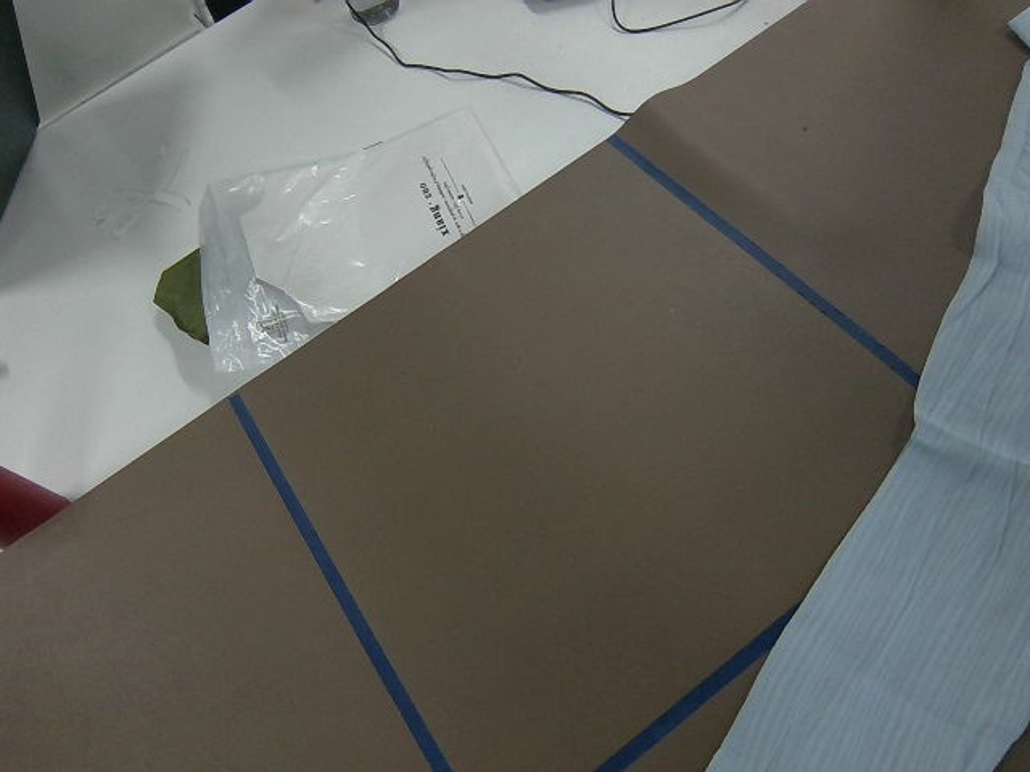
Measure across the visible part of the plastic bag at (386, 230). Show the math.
True size ≈ 34.0 cm
Opposite edges: (203, 284), (515, 193)
Size in pixels = √((515 - 203)² + (284 - 193)²) = 325 px
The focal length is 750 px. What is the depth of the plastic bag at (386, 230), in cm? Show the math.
Depth = focal length × true size / size in pixels = 750 × 34.0 / 325 = 78.5 cm
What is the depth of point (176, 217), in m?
0.901
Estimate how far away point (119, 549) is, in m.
0.576
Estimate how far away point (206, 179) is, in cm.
92.3
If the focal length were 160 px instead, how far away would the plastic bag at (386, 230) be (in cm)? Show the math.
Depth = focal length × true size / size in pixels = 160 × 34.0 / 325 = 16.7 cm
